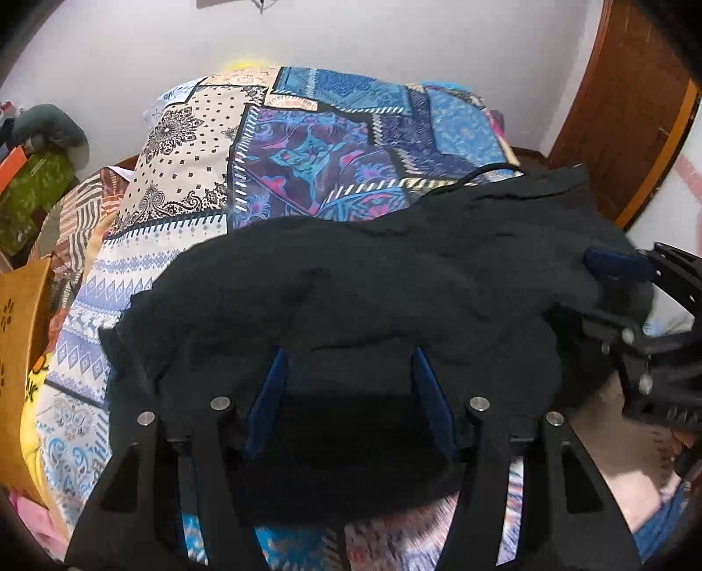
Input: Distance from camera to point 291,74 minus distance to the patchwork bedspread near 281,145: what is it?
Output: 3.7 inches
Input: Which one is more in the foreground, point 469,417 or point 145,154?
Output: Point 469,417
Input: Between point 520,161 and point 283,186, what's the distance?
Output: 78.6 inches
